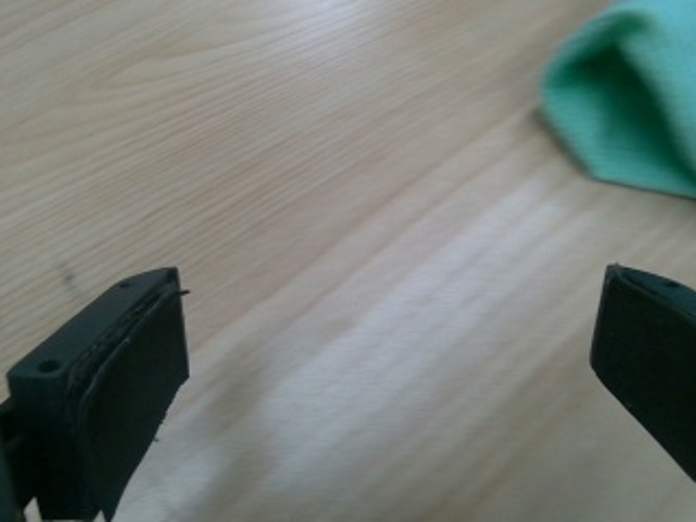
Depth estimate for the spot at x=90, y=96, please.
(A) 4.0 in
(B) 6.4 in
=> B
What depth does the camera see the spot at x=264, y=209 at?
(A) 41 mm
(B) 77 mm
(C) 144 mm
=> C
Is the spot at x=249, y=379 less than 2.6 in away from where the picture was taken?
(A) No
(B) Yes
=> A
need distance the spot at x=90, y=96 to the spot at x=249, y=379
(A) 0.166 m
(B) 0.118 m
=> B
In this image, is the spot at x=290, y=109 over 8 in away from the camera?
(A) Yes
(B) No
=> B
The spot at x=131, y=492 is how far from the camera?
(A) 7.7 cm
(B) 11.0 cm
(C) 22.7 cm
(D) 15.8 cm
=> B
